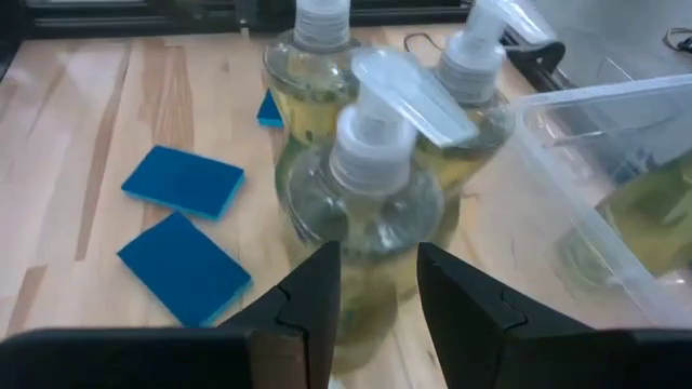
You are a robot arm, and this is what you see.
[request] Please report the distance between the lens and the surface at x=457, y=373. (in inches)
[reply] I'd say 3.0 inches.
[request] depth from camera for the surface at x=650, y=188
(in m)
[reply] The surface at x=650, y=188 sits about 0.287 meters away.
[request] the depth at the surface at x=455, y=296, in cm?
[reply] About 7.6 centimeters from the camera.
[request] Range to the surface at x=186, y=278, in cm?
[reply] The depth is 30.8 centimeters.
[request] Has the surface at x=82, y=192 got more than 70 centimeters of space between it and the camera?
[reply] No
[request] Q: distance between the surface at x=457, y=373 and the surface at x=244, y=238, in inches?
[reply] Around 11.8 inches, point to point.
